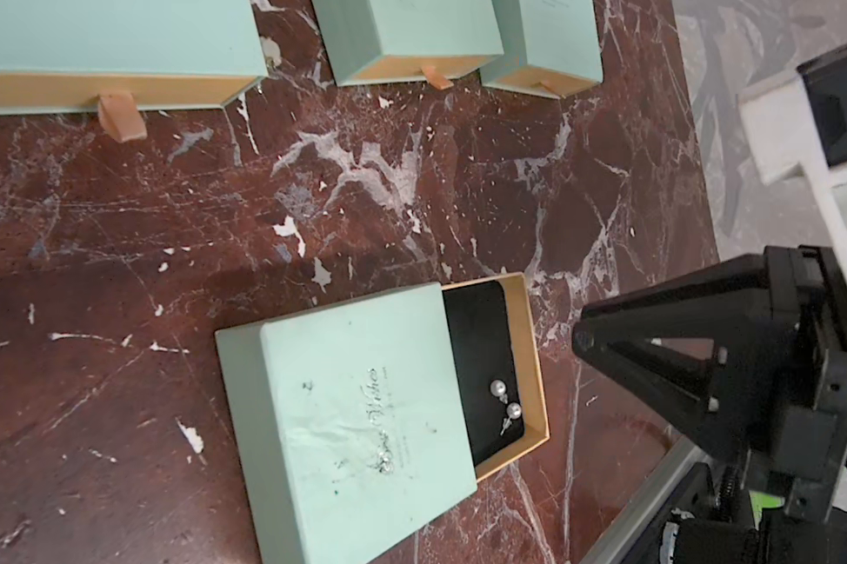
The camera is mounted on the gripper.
grip width for the mint box at (342,390)	10 cm
the mint box at (342,390) camera range	22 cm
